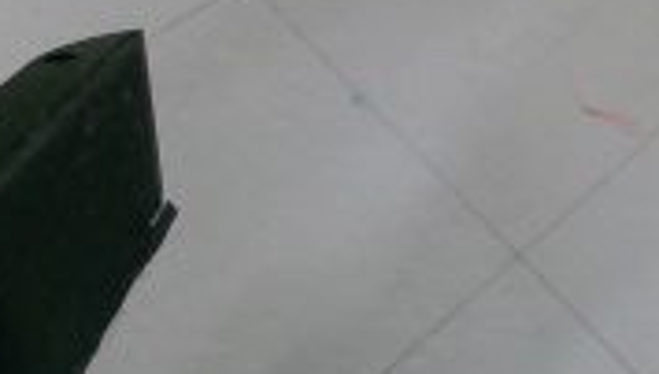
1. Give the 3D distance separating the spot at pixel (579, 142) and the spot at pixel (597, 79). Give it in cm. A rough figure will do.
2 centimeters.
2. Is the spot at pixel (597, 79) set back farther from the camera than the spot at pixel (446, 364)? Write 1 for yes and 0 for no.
1
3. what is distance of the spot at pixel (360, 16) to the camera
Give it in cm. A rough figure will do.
19 centimeters.
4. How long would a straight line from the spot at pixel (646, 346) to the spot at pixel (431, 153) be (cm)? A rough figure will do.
6 centimeters.
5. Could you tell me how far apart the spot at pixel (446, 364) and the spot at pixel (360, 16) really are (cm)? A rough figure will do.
8 centimeters.
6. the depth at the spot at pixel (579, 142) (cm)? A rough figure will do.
17 centimeters.
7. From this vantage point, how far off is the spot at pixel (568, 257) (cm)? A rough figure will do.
16 centimeters.
